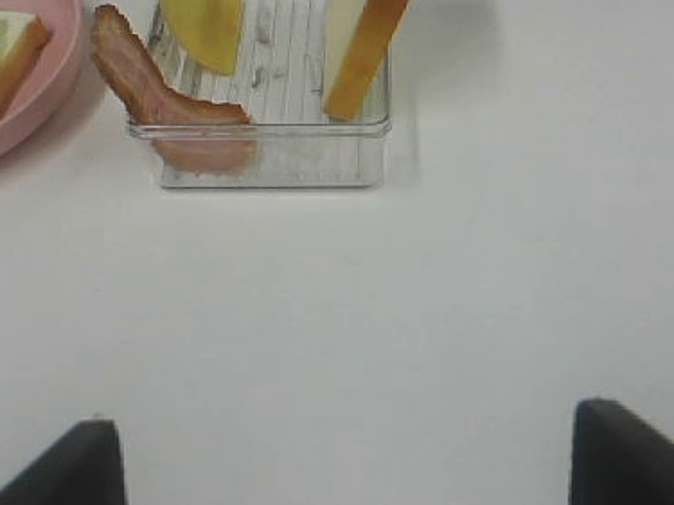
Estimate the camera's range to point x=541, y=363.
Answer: About 39.9 centimetres from the camera.
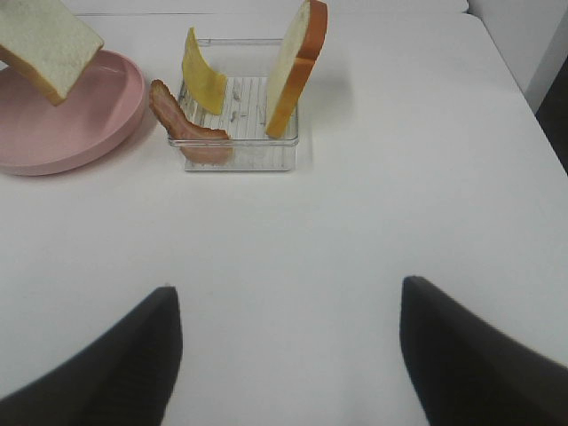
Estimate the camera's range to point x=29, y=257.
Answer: About 41.0 centimetres from the camera.
